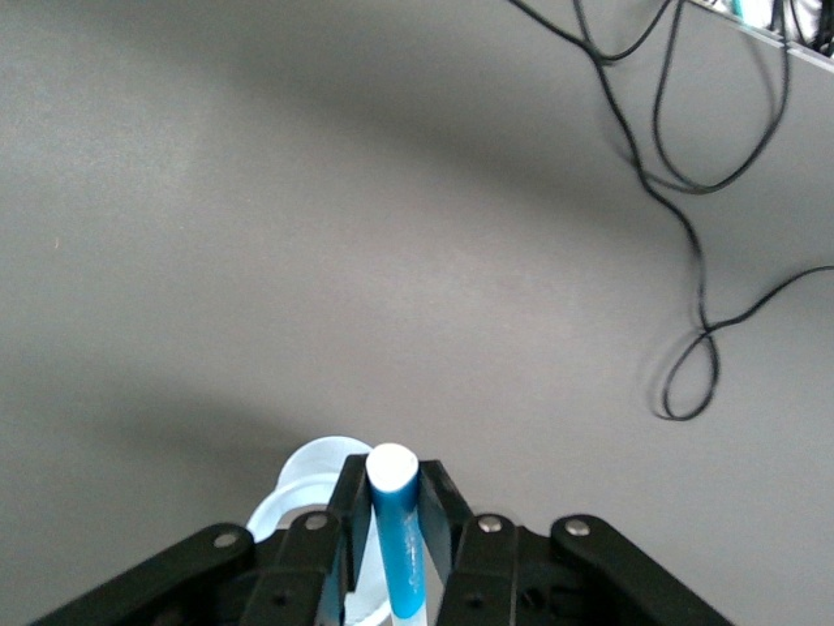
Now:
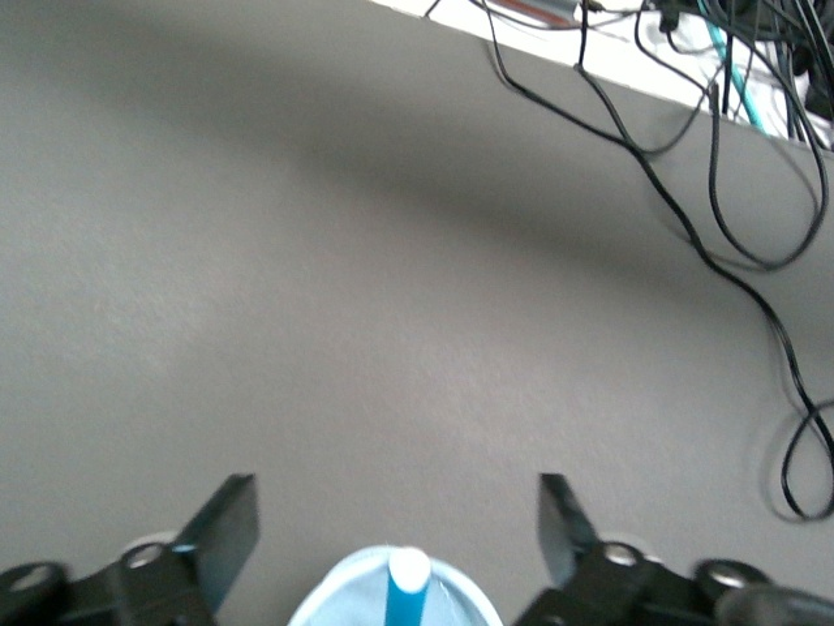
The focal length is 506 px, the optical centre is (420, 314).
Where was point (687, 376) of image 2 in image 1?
[603, 298]
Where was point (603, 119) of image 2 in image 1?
[566, 13]
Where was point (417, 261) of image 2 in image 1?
[360, 189]
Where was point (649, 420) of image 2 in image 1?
[562, 338]
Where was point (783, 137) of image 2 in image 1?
[764, 27]
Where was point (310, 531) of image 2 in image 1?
[273, 431]
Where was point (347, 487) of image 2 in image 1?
[301, 397]
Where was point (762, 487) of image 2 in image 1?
[648, 390]
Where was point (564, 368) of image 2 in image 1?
[492, 292]
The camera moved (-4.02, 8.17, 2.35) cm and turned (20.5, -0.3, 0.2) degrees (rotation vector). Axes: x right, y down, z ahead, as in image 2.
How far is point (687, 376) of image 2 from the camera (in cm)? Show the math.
Match in image 1: (603, 298)
Lens distortion: small
Corrected for the turn = (603, 298) rotated by (-20.5, 0.3, -0.2) degrees = (616, 485)
Disparity in y = 485 - 376 = 109 px
Pixels from centre = 485 - 314 = 171 px
Depth = (focal length · move down - pixels from centre · move ahead) / disparity = (506 · 8.17 - 171 · 2.35) / 109 = (4134.02 - 401.85) / 109 = 3732.17 / 109 = 34.2 cm
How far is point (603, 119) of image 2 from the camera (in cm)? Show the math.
Match in image 1: (566, 13)
Lens distortion: small
Corrected for the turn = (566, 13) rotated by (-20.5, 0.3, -0.2) degrees = (550, 222)
Disparity in y = 222 - 119 = 103 px
Pixels from centre = 222 - 314 = -92 px
Depth = (focal length · move down - pixels from centre · move ahead) / disparity = (506 · 8.17 - (-92) · 2.35) / 103 = (4134.02 - (-216.2)) / 103 = 4350.22 / 103 = 42.2 cm
